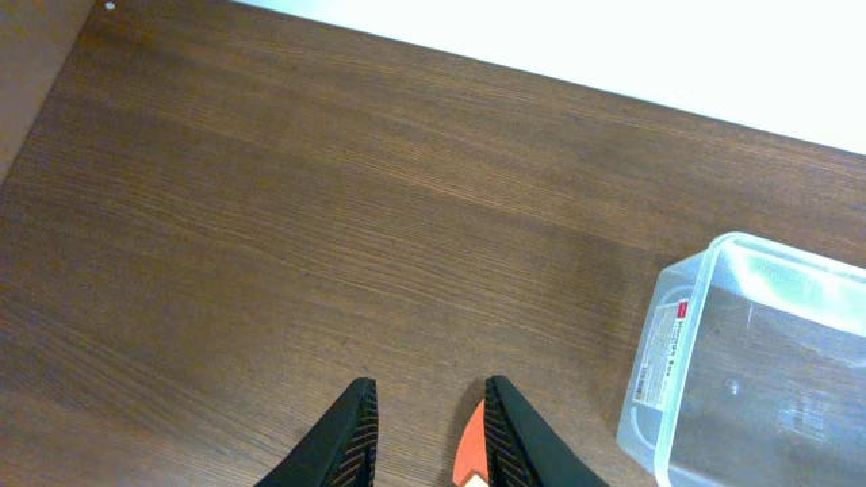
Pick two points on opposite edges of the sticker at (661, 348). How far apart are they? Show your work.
Real size ~ 8.1 cm
Edges: (647, 406), (674, 303)
Size in the image = sqrt((674 - 647)**2 + (406 - 303)**2) = 106 px
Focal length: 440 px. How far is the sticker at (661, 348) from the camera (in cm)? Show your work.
Depth = focal length * real size / size in the image = 440 * 8.1 / 106 = 33.6 cm
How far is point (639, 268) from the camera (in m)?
0.400
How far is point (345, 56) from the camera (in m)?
0.452
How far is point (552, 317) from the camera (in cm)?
39.2
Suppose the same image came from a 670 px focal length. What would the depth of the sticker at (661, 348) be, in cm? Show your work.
Depth = focal length * real size / size in the image = 670 * 8.1 / 106 = 51.2 cm
